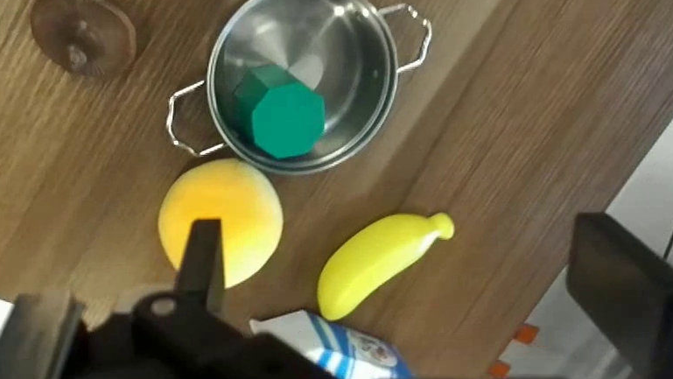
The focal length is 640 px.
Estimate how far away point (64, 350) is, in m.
0.101
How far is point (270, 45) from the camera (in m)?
0.328
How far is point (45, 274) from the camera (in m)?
0.342
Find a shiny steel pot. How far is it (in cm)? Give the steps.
Location: (310, 29)
Edges: (226, 25), (372, 136)
Size in the image = √((372 − 226)² + (136 − 25)²) = 183 px
Physical size ≈ 9.3 cm
Distance = focal length × physical size / size in the image = 640 × 9.3 / 183 = 32.5 cm
